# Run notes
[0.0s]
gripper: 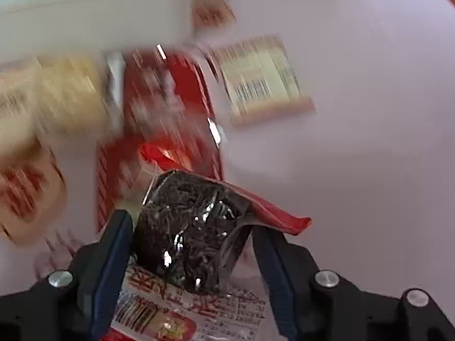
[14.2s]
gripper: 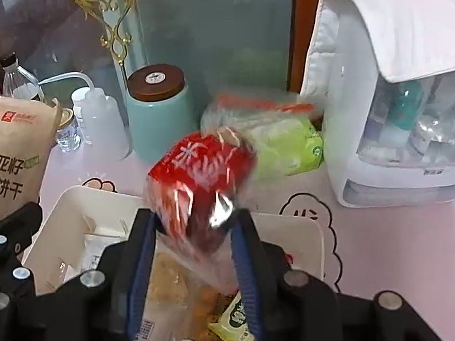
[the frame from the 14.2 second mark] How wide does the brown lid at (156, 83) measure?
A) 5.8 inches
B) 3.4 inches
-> B)
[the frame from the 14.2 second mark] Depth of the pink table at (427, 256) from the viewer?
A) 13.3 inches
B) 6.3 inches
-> A)
